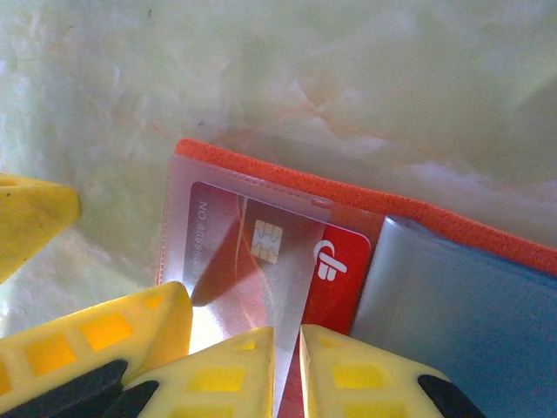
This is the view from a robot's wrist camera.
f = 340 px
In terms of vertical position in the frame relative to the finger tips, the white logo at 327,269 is further up.
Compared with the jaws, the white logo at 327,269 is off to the right.
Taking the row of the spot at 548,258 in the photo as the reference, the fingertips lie below it.
